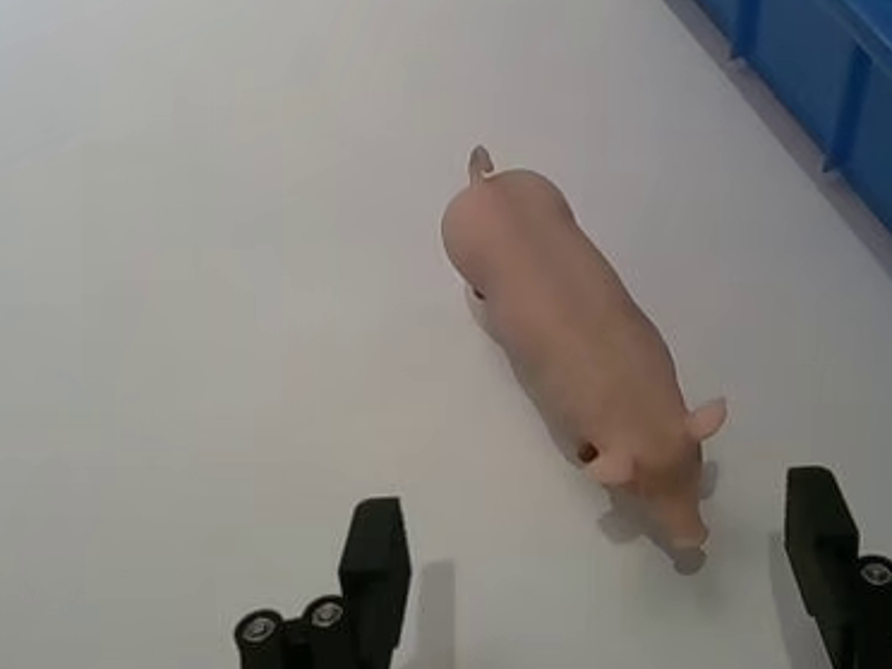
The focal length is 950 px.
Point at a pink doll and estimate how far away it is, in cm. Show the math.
Location: (562, 317)
Edges: (460, 190), (702, 503)
Size in pixels = sqrt((702 - 460)^2 + (503 - 190)^2) = 396 px
True size: about 8.5 cm
Depth = focal length * true size / size in pixels = 950 * 8.5 / 396 = 20.4 cm
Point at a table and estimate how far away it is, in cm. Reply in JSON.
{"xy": [106, 116], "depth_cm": 29.2}
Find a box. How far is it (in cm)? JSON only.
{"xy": [874, 130], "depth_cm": 22.5}
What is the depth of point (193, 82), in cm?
29.7
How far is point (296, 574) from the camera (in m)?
0.21
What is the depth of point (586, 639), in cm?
19.7
